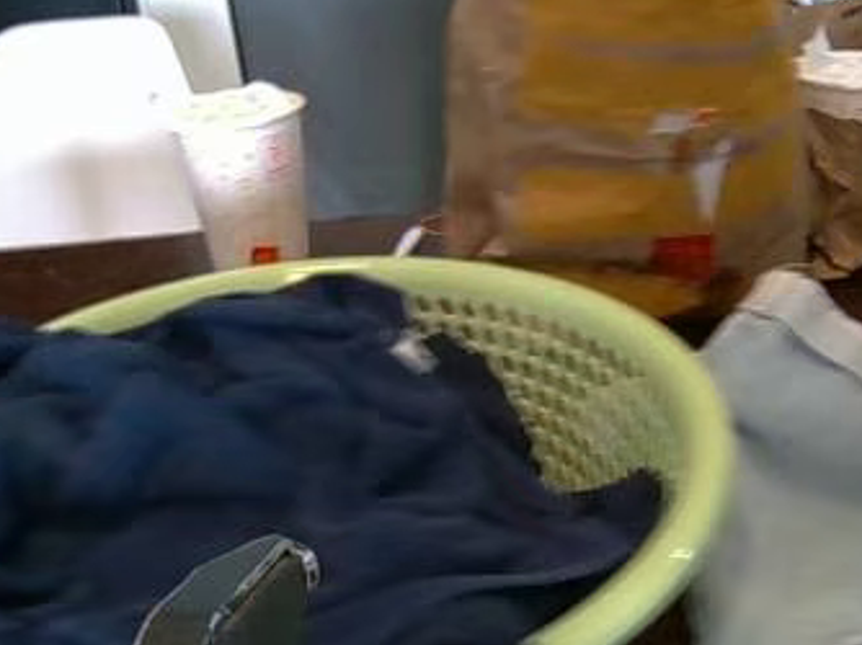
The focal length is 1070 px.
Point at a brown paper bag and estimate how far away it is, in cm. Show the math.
Position in the image: (623, 89)
Edge pixels: (450, 45), (783, 45)
Size in pixels = 783 - 450 = 333 px
Real size: about 17.8 cm
Depth = focal length * real size / size in pixels = 1070 * 17.8 / 333 = 57.2 cm
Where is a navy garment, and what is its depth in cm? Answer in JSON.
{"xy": [14, 488], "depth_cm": 35.3}
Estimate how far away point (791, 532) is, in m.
0.404
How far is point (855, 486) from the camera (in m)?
0.461
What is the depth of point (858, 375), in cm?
47.1
